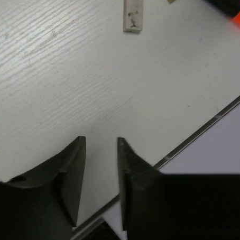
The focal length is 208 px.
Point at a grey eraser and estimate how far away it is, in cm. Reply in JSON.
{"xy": [134, 9], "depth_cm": 23.4}
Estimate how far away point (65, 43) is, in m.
0.229
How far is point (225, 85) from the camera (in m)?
0.291
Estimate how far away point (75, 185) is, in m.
0.106
